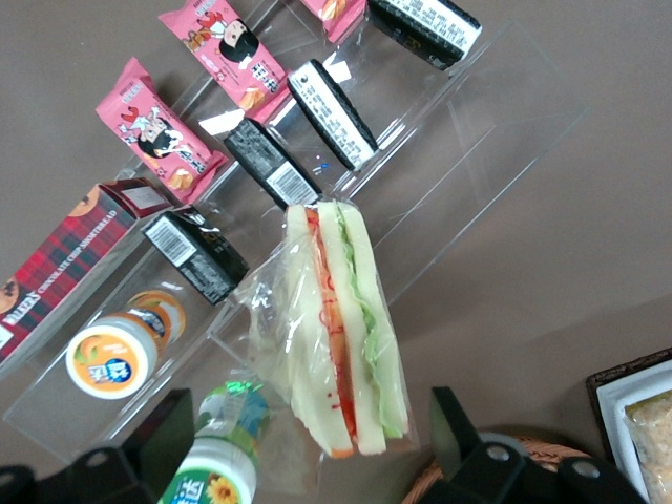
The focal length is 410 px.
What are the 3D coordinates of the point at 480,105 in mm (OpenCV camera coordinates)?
(139, -146, 399)

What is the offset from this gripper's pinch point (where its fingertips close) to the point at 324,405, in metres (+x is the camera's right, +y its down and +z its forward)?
(0.002, 0.019, 0.036)

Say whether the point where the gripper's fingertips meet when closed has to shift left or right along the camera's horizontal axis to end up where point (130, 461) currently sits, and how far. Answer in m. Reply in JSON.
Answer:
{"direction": "left", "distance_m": 0.045}

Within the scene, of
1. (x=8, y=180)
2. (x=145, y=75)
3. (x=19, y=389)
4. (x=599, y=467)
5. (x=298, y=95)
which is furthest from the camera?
(x=19, y=389)

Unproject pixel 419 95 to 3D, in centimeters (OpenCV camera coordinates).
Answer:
(7.8, -15.5, 39.7)

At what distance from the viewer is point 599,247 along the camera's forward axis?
43.0 centimetres

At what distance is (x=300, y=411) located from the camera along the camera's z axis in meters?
0.200

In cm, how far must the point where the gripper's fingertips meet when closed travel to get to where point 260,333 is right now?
8.3

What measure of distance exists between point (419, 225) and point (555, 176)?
0.487ft

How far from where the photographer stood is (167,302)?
1.090ft

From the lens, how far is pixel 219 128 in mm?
399

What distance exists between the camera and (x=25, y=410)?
0.466 metres

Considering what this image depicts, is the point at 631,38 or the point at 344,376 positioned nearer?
the point at 344,376

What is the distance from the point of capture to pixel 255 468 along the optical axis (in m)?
0.235

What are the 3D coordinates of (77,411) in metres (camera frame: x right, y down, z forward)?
(-0.306, 0.184, 0.465)

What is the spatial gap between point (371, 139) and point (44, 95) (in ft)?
1.134

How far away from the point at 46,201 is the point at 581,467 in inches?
19.57

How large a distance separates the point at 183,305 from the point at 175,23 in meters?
0.261

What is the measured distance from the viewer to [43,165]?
0.409 metres

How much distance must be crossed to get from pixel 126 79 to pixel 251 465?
314 mm

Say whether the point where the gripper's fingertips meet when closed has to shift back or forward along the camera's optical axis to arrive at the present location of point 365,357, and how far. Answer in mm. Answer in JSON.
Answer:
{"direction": "forward", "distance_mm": 54}

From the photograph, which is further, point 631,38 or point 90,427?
point 90,427

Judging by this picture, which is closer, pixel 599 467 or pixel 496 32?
pixel 599 467

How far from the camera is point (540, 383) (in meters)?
0.464

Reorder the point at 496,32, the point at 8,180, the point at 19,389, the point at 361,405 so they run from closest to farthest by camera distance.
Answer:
the point at 361,405 → the point at 496,32 → the point at 8,180 → the point at 19,389

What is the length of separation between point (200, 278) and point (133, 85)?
178mm

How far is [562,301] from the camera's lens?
0.443 metres
